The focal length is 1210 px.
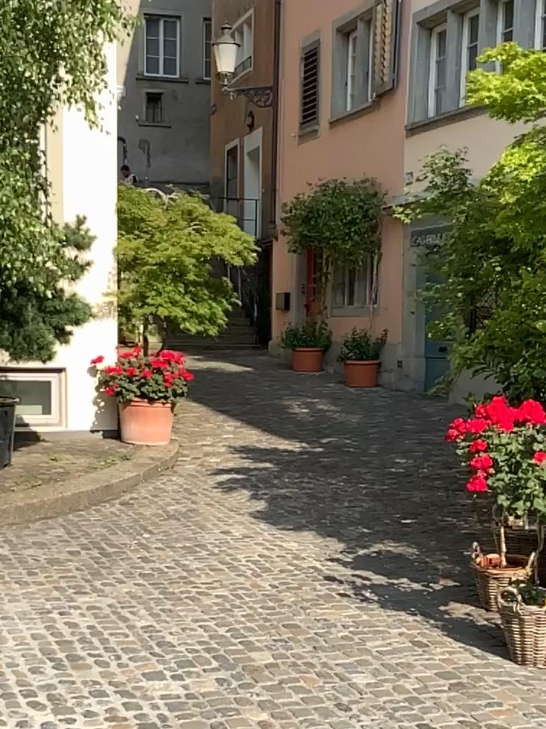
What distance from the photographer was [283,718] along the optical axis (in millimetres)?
4233

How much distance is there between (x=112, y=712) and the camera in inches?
165

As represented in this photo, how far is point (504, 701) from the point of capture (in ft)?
14.9

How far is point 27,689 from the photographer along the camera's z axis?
14.4 feet
